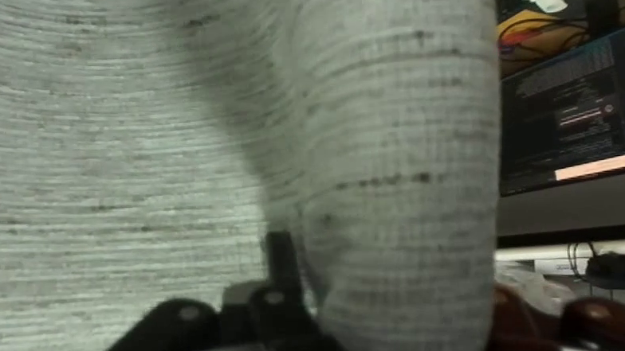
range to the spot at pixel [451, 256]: 0.12 meters
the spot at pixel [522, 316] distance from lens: 0.12 meters
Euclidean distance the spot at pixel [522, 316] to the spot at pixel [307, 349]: 0.05 meters
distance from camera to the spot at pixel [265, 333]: 0.11 meters
